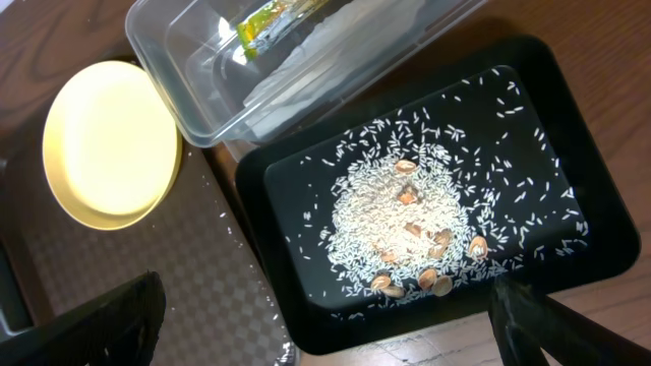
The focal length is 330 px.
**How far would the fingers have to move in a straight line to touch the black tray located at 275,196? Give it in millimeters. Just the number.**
239

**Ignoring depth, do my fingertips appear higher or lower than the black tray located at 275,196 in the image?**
lower

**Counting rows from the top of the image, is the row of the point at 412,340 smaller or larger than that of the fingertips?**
larger

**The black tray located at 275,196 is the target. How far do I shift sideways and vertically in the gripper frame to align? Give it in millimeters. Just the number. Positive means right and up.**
(-48, -79)

